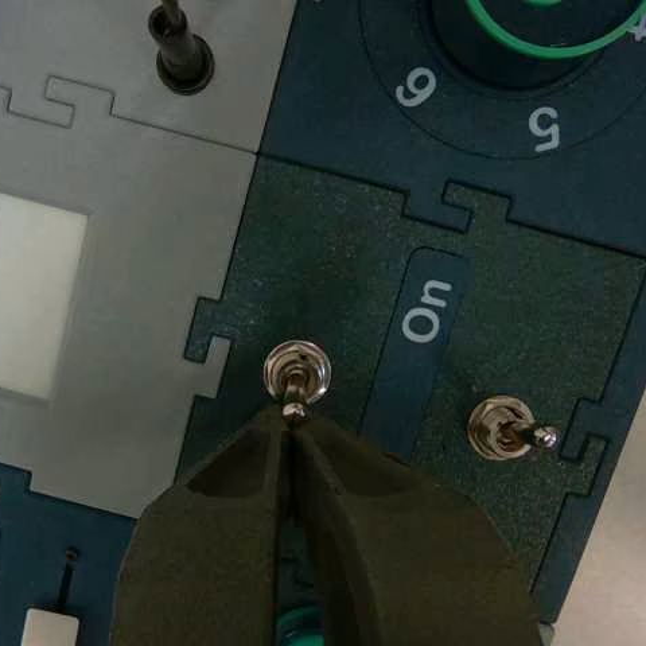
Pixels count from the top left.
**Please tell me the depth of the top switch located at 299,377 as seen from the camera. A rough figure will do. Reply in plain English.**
That's 15 cm.

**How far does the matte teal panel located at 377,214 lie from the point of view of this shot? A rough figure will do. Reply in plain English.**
14 cm or so.

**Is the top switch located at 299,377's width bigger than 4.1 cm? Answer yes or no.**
No.

